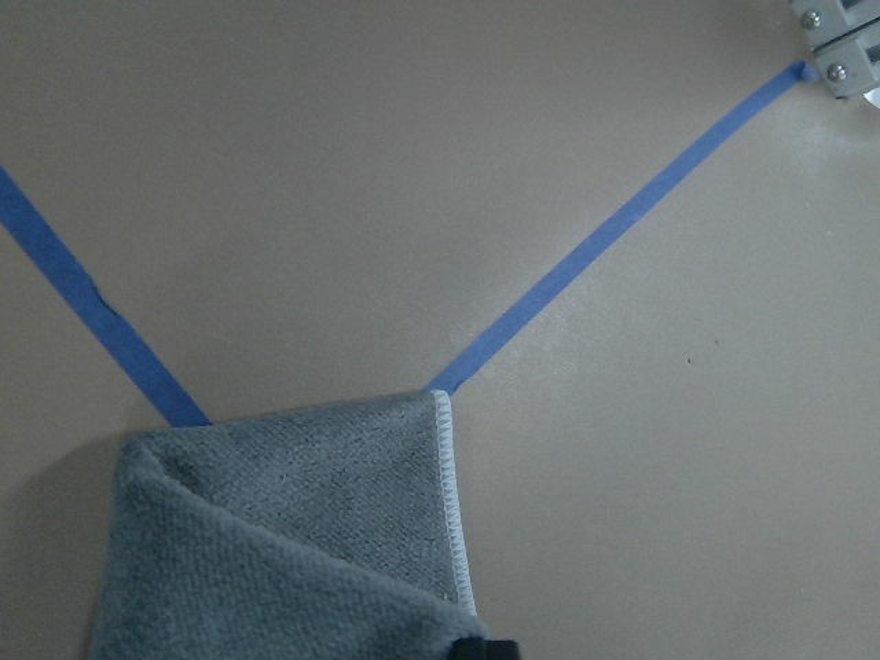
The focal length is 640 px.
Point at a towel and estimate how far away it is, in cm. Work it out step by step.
Position in the image: (252, 498)
Endpoints: (112, 525), (461, 525)
Size in pixels = 461 − 112 = 349 px
Physical size ≈ 12.4 cm
Depth = focal length × physical size / size in pixels = 640 × 12.4 / 349 = 22.7 cm
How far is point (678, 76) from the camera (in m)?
0.317
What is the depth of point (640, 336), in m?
0.295
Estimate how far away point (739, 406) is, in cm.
31.8
